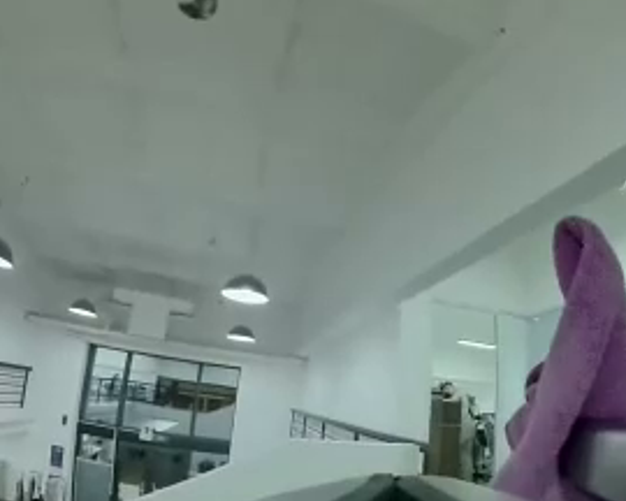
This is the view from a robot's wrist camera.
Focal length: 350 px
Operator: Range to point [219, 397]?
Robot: Approximately 723cm
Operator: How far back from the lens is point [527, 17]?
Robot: Approximately 161cm
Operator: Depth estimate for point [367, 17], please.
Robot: Approximately 227cm
